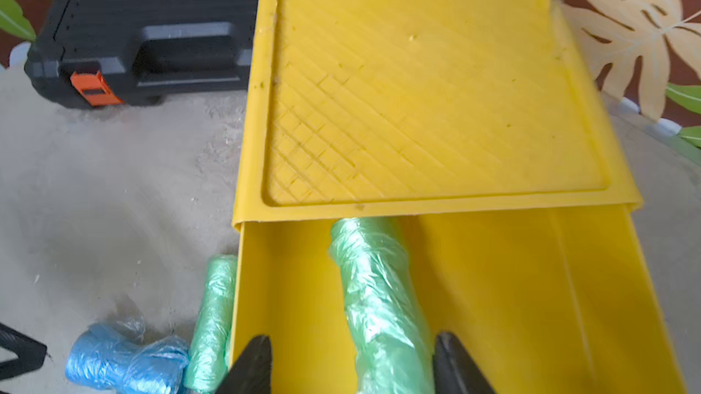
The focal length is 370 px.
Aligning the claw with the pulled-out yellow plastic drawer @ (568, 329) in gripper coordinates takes 121mm right and 92mm down.
